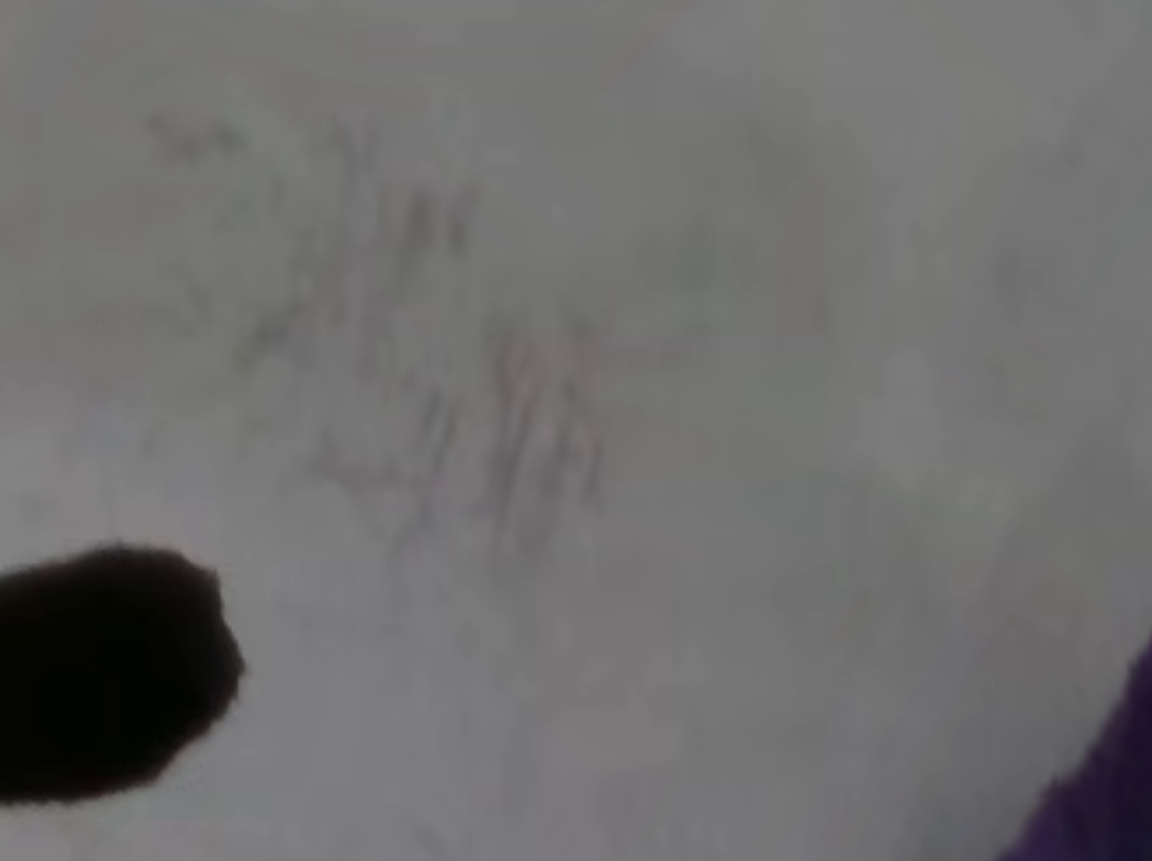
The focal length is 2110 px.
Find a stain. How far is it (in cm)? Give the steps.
Pixel: (43, 673)
Endpoints: (9, 573), (70, 804)
Span in the image = √((70 − 9)² + (804 − 573)²) = 239 px
Physical span ≈ 2.7 cm
Depth = focal length × physical span / span in the image = 2110 × 2.7 / 239 = 23.8 cm
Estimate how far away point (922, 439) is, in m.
0.256
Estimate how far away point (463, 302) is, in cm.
25.8
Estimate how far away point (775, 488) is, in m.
0.252
